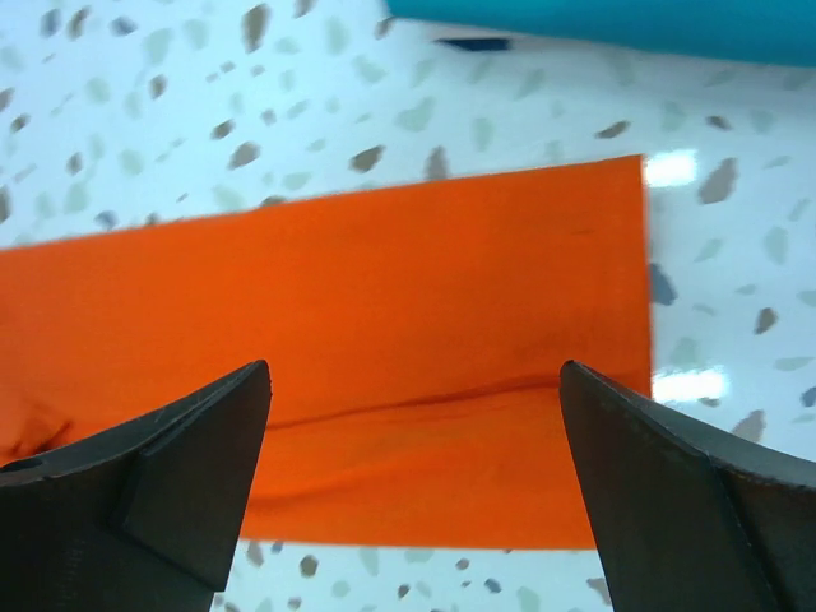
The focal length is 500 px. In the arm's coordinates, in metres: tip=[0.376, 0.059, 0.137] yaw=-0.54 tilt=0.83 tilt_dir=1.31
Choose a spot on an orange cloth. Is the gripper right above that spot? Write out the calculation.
Orange cloth: at (415, 315)
Spot straight below the gripper: (482, 328)
Error right in the image ~ -0.036 m
Error up in the image ~ 0.006 m
Image right, in the arm's axes = (cos(yaw), sin(yaw)) = (cos(-0.54), sin(-0.54)) = (0.858, -0.514)
Image up, in the arm's axes = (-sin(yaw), cos(yaw)) = (0.514, 0.858)
Move = error right * image right + error up * image up = -0.036 * (0.858, -0.514) + 0.006 * (0.514, 0.858) = (-0.028, 0.024) m
Target = tip + move = (0.376, 0.059) + (-0.028, 0.024) = (0.348, 0.083) m
Distance to move = sqrt((-0.028)**2 + 0.024**2) = 0.037 m
Lined up (within 0.02 m)? 0.037 >= 0.02, so no
